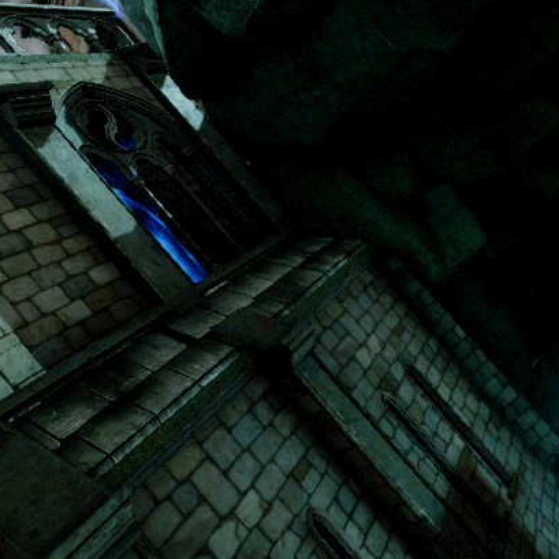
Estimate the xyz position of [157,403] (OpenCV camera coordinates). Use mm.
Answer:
(-1381, 1448, 5271)

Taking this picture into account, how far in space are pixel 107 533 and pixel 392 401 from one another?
497cm

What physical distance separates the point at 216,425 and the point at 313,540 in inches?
74.0

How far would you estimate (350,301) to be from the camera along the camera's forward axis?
8.19m

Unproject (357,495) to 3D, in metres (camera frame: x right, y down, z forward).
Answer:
(1.13, 3.05, 6.12)

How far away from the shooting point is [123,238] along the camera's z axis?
711 centimetres

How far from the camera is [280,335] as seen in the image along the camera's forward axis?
6.26 metres

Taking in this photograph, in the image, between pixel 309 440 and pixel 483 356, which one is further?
pixel 483 356

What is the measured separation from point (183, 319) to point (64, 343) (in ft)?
5.17

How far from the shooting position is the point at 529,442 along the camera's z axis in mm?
8709

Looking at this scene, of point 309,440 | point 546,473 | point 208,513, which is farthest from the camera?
point 546,473

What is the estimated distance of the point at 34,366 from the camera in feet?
19.5

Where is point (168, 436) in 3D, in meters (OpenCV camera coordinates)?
(-1.21, 1.77, 5.08)

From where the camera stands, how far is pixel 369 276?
8906mm

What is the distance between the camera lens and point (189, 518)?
195 inches

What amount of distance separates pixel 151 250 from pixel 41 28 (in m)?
5.51

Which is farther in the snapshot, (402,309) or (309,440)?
(402,309)

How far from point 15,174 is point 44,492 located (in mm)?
5018

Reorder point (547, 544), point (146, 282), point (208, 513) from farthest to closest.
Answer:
point (547, 544)
point (146, 282)
point (208, 513)

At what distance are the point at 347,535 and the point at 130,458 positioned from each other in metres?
3.03

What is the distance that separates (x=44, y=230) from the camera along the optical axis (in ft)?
23.0

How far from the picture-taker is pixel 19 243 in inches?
264

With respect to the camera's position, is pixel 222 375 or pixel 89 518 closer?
pixel 89 518
